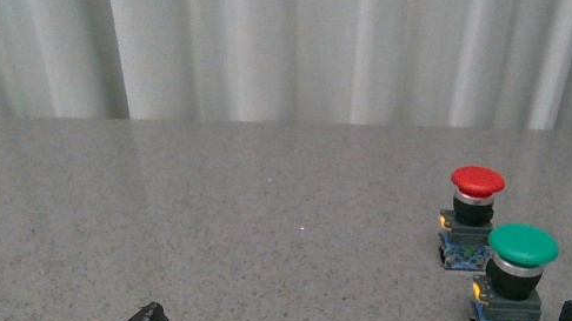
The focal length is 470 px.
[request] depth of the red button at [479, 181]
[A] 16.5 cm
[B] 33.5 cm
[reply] [B] 33.5 cm
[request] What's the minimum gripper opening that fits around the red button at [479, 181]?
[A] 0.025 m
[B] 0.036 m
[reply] [B] 0.036 m
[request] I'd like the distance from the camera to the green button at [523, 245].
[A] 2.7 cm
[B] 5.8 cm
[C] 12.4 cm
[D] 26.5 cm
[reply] [D] 26.5 cm
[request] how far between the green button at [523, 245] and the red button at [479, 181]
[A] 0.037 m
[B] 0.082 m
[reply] [B] 0.082 m
